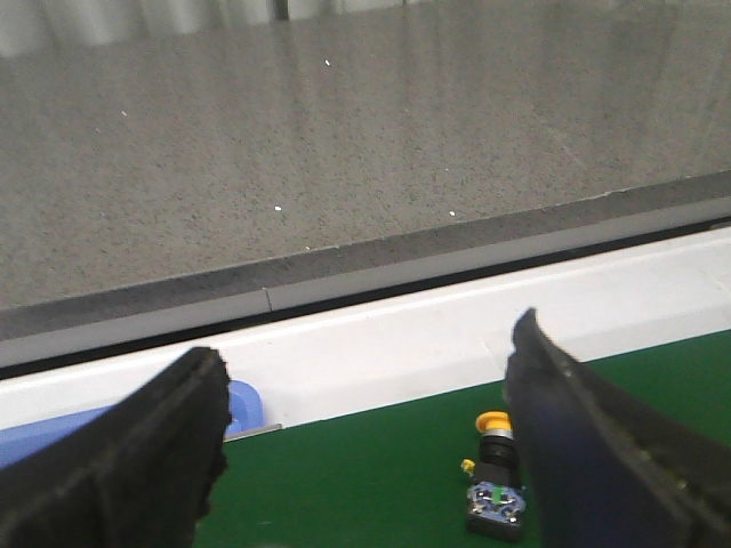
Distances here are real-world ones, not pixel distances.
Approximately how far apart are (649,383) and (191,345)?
0.438 meters

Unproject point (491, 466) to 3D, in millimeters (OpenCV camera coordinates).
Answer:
(87, 152, 393)

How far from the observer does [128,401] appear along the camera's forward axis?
9.0cm

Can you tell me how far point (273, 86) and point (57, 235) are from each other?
38.7 centimetres

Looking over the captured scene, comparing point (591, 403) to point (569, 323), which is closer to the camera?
point (591, 403)

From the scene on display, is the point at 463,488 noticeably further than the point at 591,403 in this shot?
Yes

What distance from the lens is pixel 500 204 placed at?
61.0 centimetres

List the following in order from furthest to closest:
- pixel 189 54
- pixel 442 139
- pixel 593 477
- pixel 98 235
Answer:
pixel 189 54
pixel 442 139
pixel 98 235
pixel 593 477

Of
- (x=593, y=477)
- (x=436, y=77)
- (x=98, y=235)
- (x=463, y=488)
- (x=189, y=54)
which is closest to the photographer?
(x=593, y=477)

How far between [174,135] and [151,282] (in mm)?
278

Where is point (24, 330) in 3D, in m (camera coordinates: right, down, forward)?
(-0.329, 0.079, 0.544)

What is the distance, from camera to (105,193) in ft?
2.131

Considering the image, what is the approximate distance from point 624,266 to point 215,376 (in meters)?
0.637

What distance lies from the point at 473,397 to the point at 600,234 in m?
0.288

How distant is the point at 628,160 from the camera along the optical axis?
651mm

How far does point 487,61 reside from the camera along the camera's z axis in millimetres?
886

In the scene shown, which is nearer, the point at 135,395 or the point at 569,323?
the point at 135,395

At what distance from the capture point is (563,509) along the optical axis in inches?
3.72

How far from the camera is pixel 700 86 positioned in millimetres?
764

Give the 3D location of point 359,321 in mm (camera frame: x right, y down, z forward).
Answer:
(-8, 80, 611)

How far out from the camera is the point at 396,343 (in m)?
0.586

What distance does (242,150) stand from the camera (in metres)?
0.708

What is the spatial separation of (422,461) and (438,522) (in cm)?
4.4
